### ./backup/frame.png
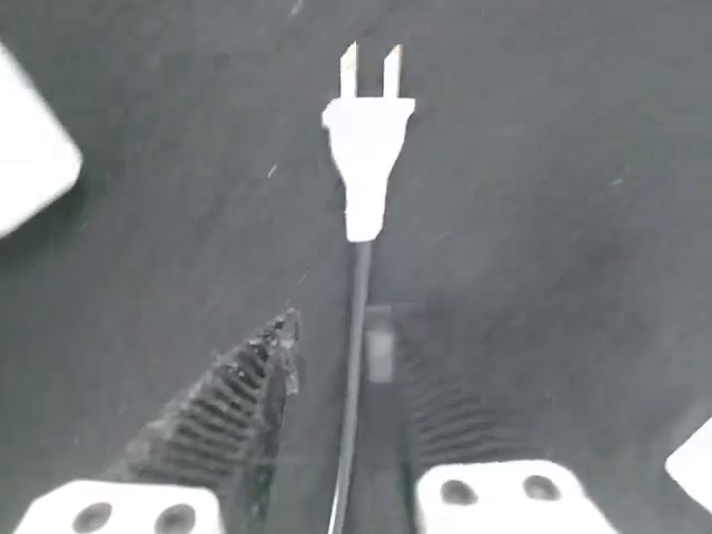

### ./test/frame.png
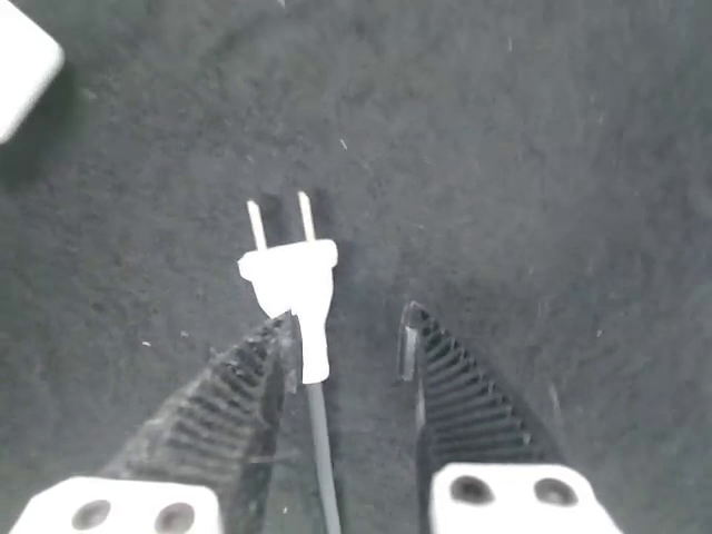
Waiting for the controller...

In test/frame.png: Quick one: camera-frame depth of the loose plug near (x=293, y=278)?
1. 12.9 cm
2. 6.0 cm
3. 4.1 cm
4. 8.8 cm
1
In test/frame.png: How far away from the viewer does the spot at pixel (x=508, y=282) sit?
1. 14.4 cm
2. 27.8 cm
1
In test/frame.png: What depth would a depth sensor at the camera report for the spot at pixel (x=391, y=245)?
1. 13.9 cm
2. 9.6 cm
1
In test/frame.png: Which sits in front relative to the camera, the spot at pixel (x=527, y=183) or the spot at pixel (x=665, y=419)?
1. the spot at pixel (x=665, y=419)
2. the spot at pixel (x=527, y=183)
2
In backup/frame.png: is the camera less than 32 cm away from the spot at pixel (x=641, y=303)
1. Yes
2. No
1
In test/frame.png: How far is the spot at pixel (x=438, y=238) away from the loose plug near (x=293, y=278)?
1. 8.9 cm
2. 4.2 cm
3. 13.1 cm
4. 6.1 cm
2
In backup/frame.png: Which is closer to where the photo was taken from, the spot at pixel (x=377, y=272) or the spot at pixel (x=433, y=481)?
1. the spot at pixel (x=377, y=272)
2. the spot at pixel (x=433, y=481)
2
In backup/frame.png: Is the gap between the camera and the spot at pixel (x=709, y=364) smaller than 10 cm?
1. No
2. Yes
1
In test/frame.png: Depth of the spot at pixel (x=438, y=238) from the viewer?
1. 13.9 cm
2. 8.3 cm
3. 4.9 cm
1
